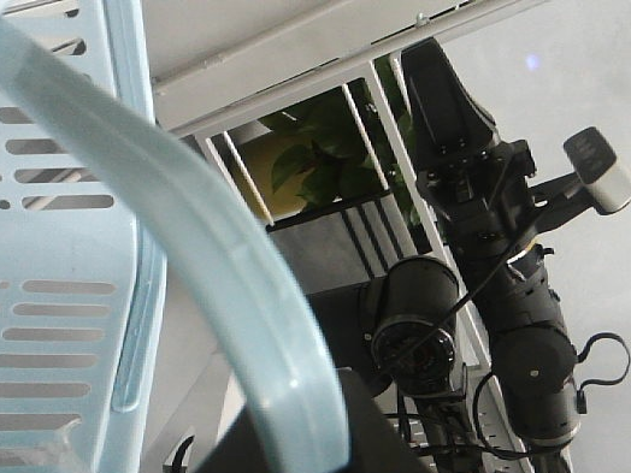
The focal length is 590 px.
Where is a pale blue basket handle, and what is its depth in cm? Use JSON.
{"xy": [248, 295], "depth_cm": 7.6}
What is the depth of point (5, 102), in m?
0.28
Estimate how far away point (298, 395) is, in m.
0.07
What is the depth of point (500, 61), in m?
0.95
